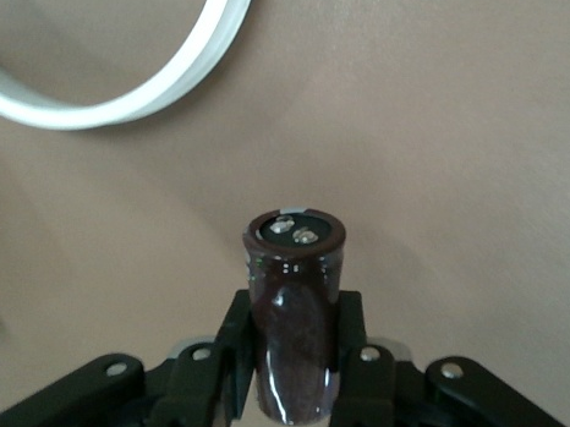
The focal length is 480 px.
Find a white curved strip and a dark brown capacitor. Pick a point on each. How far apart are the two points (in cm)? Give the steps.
White curved strip: at (195, 65), depth ≈ 18.5 cm
Dark brown capacitor: at (295, 316), depth ≈ 13.5 cm
Gap in the image plane ≈ 9.1 cm
Depth gap = 18.5 - 13.5 = 5.0 cm
Straight-line distance = √(gap in the image plane² + depth gap²) = √(9.1² + 5.0²) = 10.4 cm
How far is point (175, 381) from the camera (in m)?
0.108
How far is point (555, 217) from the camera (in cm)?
18.8
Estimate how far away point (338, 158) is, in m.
0.199
